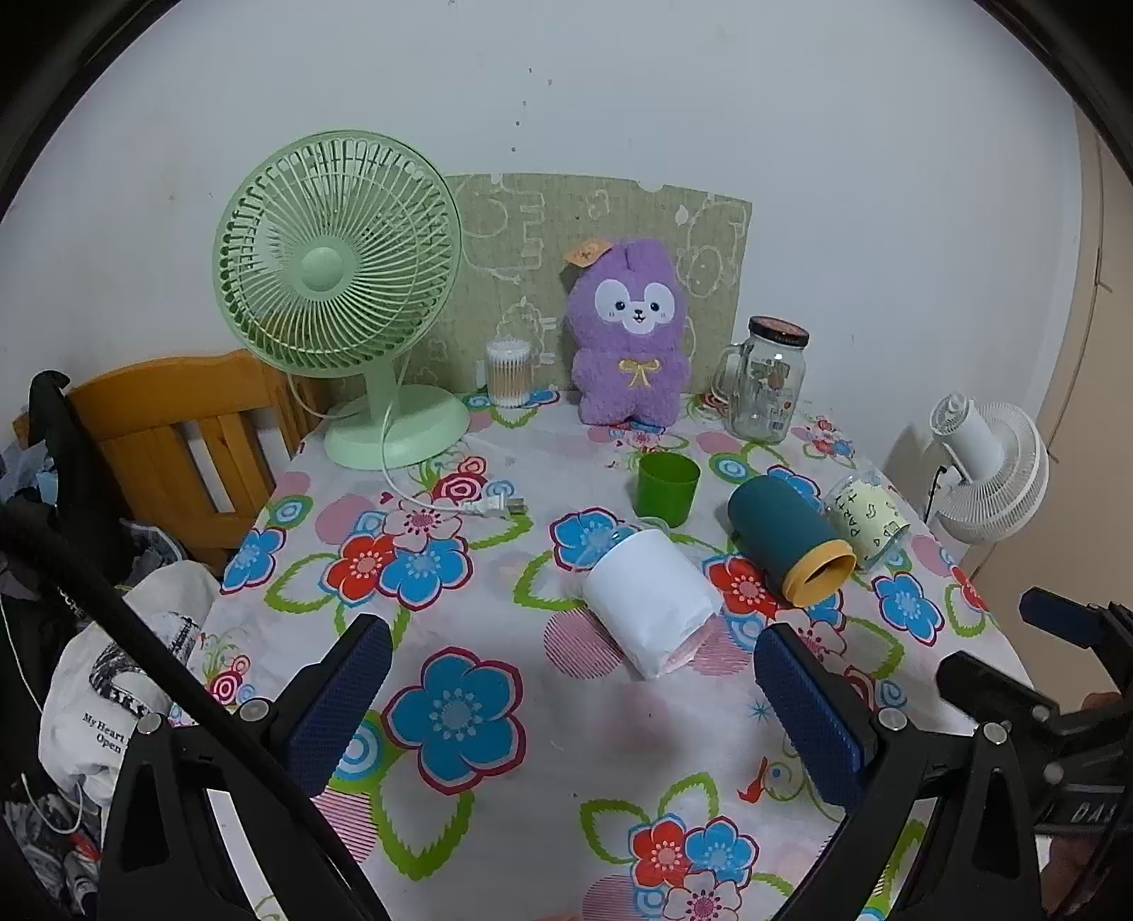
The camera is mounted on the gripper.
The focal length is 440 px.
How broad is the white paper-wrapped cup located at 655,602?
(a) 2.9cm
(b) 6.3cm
b
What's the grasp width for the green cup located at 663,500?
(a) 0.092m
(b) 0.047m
b
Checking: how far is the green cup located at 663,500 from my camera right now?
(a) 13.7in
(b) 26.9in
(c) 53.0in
a
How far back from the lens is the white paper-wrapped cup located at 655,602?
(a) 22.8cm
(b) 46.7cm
a
